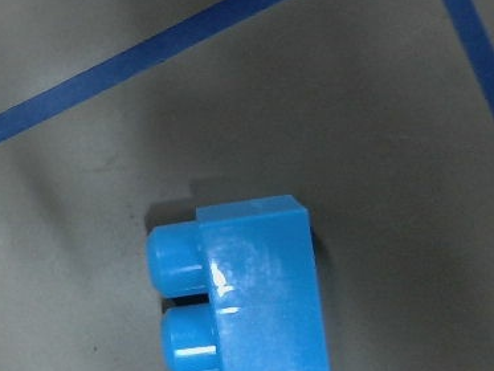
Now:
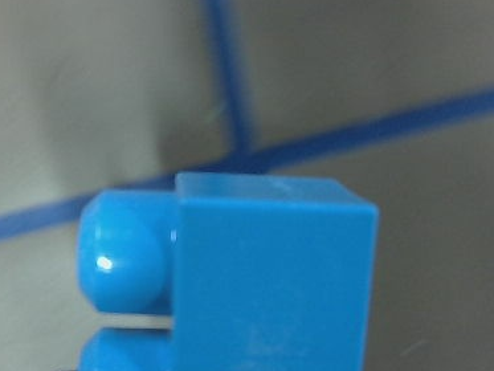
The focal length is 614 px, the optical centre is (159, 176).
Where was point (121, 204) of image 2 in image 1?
moved
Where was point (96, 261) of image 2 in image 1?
moved
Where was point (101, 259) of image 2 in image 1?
moved
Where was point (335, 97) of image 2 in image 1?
out of view
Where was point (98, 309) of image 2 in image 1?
moved
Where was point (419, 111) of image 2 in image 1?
out of view
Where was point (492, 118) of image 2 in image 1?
out of view
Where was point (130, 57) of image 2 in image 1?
out of view
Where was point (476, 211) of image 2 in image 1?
out of view
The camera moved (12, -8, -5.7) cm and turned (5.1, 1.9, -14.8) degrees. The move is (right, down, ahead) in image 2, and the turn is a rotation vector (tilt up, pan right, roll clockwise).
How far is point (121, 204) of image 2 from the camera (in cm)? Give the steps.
In image 1: it moved, so can't triangulate
Estimated depth ≈ 14.8 cm
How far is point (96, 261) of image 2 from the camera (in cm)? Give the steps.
In image 1: it moved, so can't triangulate
Estimated depth ≈ 14.2 cm
